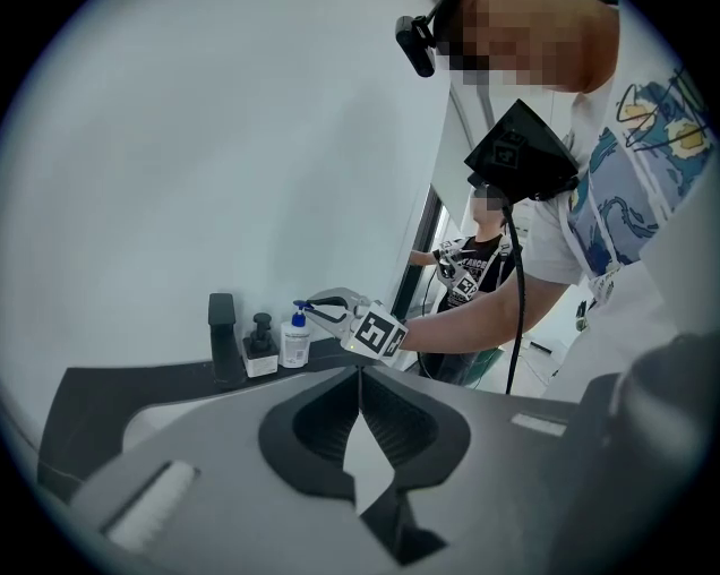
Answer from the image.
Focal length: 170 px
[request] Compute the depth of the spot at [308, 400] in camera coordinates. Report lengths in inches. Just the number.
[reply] 2.6
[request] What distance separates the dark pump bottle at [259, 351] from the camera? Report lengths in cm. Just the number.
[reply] 31.1
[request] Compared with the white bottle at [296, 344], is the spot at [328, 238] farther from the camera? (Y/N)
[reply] Y
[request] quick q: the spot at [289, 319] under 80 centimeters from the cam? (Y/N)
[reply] Y
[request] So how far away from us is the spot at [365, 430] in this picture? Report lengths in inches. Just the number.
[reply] 11.8
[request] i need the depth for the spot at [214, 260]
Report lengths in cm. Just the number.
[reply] 26.3
